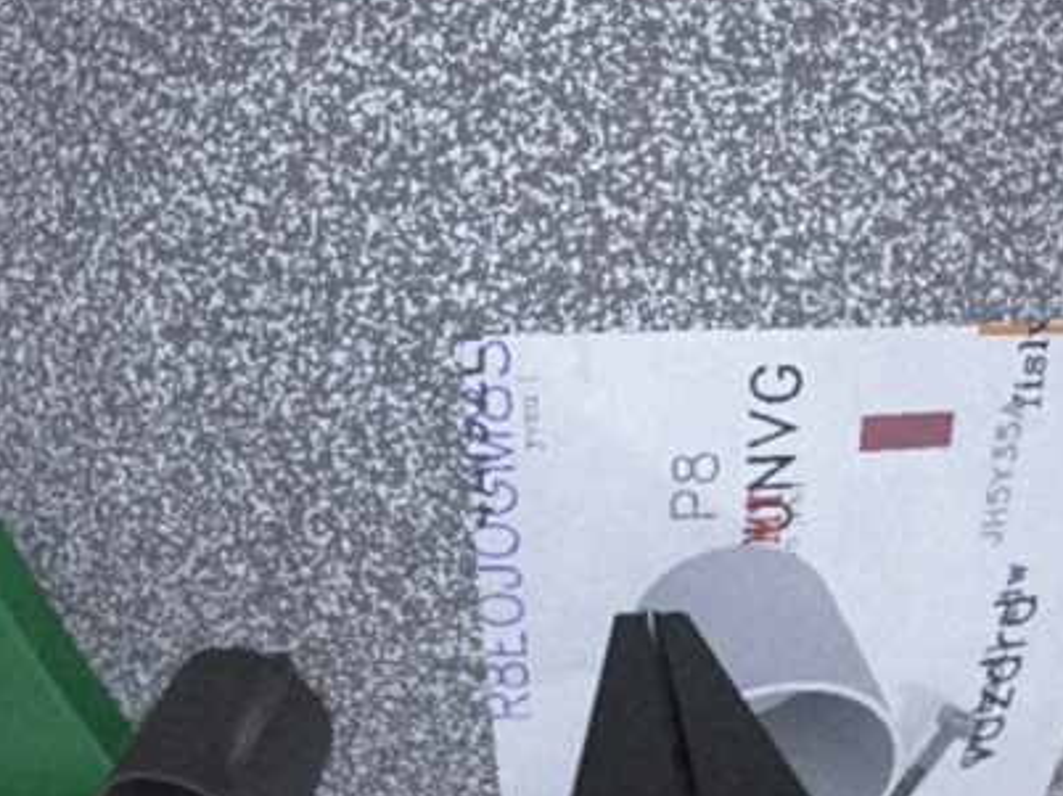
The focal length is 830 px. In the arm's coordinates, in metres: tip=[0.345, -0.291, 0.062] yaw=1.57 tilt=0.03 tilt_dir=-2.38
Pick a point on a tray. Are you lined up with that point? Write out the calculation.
Tray: at (9, 712)
Spot straight below the gripper: (615, 376)
Error right in the image ≈ -0.316 m
Error up in the image ≈ -0.192 m
Image right, in the arm's axes = (cos(yaw), sin(yaw)) = (cos(1.57), sin(1.57)) = (0.001, 1.000)
Image up, in the arm's axes = (-sin(yaw), cos(yaw)) = (-1.000, 0.001)
Move = error right * image right + error up * image up = -0.316 * (0.001, 1.000) + (-0.192) * (-1.000, 0.001) = (0.192, -0.316) m
New position = tip + move = (0.345, -0.291) + (0.192, -0.316) = (0.537, -0.607) m
Length of the move = sqrt(0.192^2 + (-0.316)^2) = 0.370 m
Lined up (within 0.02 m)? 0.370 >= 0.02, so no
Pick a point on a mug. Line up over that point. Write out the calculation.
Mug: at (794, 649)
Spot straight below the gripper: (615, 376)
Error right in the image ≈ 0.055 m
Error up in the image ≈ -0.069 m
Image right, in the arm's axes = (cos(yaw), sin(yaw)) = (cos(1.57), sin(1.57)) = (0.001, 1.000)
Image up, in the arm's axes = (-sin(yaw), cos(yaw)) = (-1.000, 0.001)
Move = error right * image right + error up * image up = 0.055 * (0.001, 1.000) + (-0.069) * (-1.000, 0.001) = (0.069, 0.055) m
New position = tip + move = (0.345, -0.291) + (0.069, 0.055) = (0.414, -0.236) m
Length of the move = sqrt(0.069^2 + 0.055^2) = 0.088 m
Already lined up (within 0.02 m)? 0.088 >= 0.02, so no
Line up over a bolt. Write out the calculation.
Bolt: at (918, 768)
Spot straight below the gripper: (615, 376)
Error right in the image ≈ 0.146 m
Error up in the image ≈ -0.189 m
Image right, in the arm's axes = (cos(yaw), sin(yaw)) = (cos(1.57), sin(1.57)) = (0.001, 1.000)
Image up, in the arm's axes = (-sin(yaw), cos(yaw)) = (-1.000, 0.001)
Move = error right * image right + error up * image up = 0.146 * (0.001, 1.000) + (-0.189) * (-1.000, 0.001) = (0.189, 0.146) m
New position = tip + move = (0.345, -0.291) + (0.189, 0.146) = (0.534, -0.145) m
Length of the move = sqrt(0.189^2 + 0.146^2) = 0.239 m
Already lined up (within 0.02 m)? 0.239 >= 0.02, so no
